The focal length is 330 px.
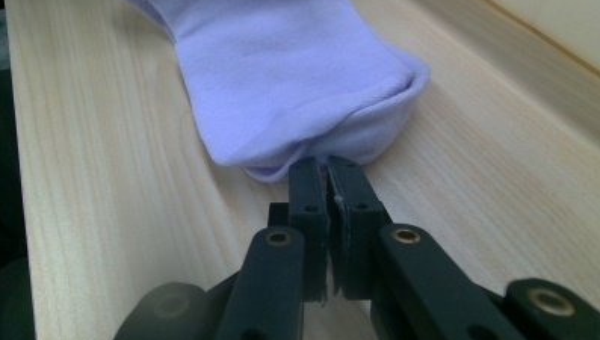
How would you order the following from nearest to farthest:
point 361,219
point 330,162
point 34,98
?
point 361,219
point 330,162
point 34,98

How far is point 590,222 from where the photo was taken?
0.104 m

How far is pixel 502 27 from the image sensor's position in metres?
0.147

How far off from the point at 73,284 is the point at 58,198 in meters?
0.037

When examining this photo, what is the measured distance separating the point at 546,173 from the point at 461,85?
0.148 feet

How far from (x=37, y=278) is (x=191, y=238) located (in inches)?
2.08

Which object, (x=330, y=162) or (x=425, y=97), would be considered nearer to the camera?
(x=330, y=162)

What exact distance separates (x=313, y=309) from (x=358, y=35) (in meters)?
0.106

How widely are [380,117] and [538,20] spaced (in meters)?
0.100

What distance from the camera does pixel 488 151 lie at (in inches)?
4.69

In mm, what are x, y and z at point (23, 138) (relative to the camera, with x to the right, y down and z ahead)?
(-122, -14, 140)

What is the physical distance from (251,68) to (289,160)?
0.056 meters

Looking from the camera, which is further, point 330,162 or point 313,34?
point 313,34

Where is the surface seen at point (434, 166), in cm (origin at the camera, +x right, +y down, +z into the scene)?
(4.8, -0.1, 11.8)

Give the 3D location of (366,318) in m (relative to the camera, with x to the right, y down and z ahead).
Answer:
(0.019, 0.043, 0.096)

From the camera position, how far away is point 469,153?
119 mm

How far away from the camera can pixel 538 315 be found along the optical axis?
5.1 centimetres

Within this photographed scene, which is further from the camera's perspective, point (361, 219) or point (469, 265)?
point (469, 265)

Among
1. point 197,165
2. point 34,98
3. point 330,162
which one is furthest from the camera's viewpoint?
point 34,98

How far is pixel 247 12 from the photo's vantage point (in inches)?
6.14

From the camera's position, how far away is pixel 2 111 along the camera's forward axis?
0.243 m

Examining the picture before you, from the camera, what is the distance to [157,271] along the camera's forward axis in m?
0.107

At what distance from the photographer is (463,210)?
0.359 feet
